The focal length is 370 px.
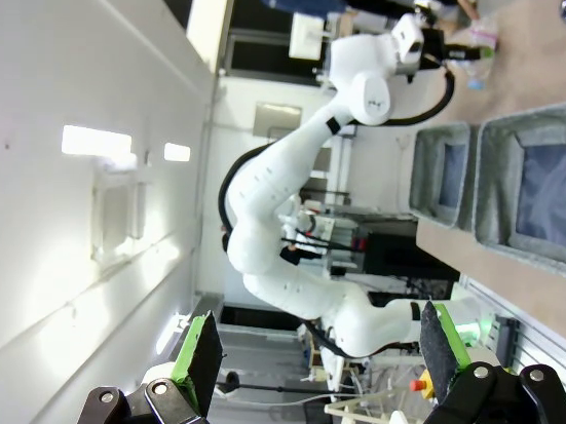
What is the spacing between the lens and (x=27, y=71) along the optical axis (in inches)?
63.16

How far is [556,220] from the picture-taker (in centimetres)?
47.5

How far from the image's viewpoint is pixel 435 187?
94.8 cm

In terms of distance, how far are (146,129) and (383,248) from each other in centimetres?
266.2

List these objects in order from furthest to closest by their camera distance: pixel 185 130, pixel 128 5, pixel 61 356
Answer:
pixel 185 130 > pixel 128 5 > pixel 61 356

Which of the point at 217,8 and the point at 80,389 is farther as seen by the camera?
the point at 217,8

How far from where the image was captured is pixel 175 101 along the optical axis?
435.6 centimetres

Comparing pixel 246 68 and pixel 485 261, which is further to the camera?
pixel 246 68

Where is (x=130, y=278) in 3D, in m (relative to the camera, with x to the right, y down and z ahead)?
(-1.429, 0.618, 3.319)

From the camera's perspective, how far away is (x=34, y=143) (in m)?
1.79

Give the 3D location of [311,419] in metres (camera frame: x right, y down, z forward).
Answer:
(0.257, 1.960, 3.201)

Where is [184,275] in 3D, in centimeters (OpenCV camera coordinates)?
(-146.6, 93.7, 543.1)

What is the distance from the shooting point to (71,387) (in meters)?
2.13

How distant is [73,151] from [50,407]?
5.515ft

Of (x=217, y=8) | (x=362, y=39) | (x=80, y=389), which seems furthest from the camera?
(x=217, y=8)

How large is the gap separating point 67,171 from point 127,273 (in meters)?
1.35

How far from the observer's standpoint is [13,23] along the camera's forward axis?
1383mm

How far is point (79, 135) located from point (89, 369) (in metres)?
1.71

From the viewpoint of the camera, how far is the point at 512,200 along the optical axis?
586mm

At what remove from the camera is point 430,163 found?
37.32 inches

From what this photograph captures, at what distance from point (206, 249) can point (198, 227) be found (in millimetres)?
392

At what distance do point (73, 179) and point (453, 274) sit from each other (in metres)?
2.49

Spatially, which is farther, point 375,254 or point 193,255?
point 193,255
